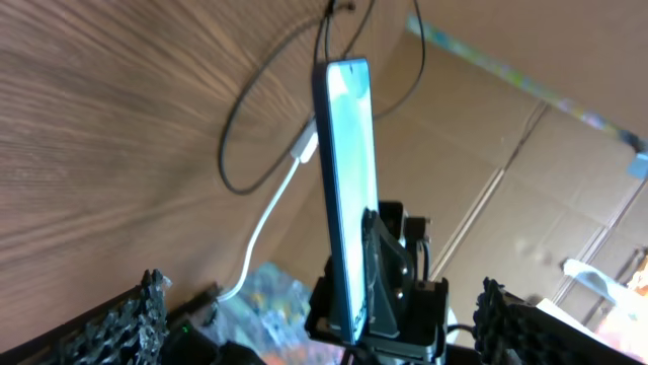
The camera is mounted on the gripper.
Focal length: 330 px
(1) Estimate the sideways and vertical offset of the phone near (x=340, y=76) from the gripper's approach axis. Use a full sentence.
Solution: The alignment correction needed for the phone near (x=340, y=76) in the tool frame is 8 mm right and 48 mm up.
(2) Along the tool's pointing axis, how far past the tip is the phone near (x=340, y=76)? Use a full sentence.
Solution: The along-axis distance from the fingertips to the phone near (x=340, y=76) works out to 96 mm.
